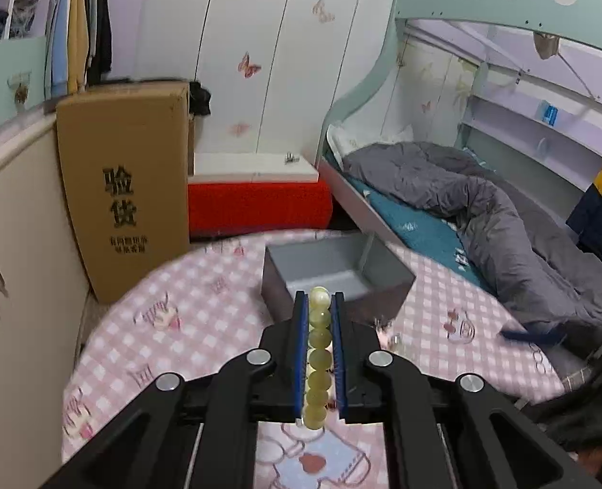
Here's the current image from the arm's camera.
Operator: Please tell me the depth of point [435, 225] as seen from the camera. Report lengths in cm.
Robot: Depth: 117 centimetres.
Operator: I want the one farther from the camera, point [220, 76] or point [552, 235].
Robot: Point [220, 76] is further away.
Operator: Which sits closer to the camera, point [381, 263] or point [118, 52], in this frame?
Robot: It looks like point [381, 263] is nearer.
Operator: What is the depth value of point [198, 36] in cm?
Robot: It's about 112 centimetres away.
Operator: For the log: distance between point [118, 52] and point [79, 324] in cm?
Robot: Around 118 centimetres, point to point.
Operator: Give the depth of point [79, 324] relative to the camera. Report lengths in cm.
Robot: The depth is 85 centimetres.
